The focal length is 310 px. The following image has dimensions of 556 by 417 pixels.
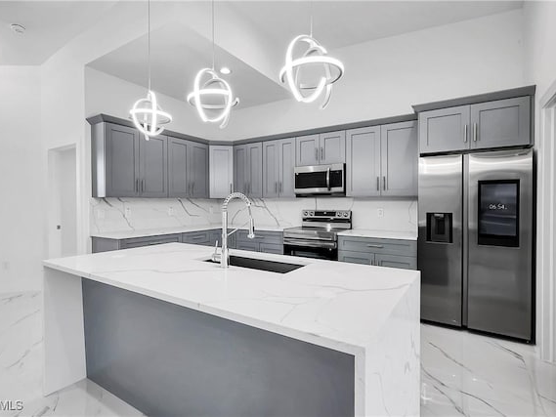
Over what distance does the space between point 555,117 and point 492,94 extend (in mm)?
581

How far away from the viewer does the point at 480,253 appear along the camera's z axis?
2.97m

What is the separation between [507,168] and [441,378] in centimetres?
187

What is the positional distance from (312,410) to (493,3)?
419 centimetres

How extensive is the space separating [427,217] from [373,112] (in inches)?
65.5

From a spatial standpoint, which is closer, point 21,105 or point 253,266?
point 253,266

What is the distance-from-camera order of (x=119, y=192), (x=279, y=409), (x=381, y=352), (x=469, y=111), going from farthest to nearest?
(x=119, y=192) > (x=469, y=111) > (x=279, y=409) > (x=381, y=352)

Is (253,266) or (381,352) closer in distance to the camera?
(381,352)

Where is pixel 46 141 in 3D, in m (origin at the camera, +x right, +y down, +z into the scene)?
(-3.25, -0.95, 4.29)

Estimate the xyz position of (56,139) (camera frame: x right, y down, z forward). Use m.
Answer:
(-2.98, -0.93, 4.11)

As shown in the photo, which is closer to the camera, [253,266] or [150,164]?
[253,266]

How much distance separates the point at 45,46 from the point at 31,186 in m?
1.88

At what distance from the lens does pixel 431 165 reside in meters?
3.19

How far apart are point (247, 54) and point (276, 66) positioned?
0.74m

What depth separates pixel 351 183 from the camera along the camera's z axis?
13.2ft

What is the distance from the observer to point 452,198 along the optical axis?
308cm

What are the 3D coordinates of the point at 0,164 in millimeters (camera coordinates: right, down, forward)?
(-3807, -603, 4175)

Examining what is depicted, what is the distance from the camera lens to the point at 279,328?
3.36 feet

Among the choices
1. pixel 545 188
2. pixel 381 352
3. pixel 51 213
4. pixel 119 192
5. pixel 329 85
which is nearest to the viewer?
pixel 381 352

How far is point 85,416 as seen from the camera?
5.96ft

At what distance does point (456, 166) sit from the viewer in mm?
3061

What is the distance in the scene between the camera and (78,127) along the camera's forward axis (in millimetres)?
3708

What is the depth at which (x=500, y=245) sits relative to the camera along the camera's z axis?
9.43ft
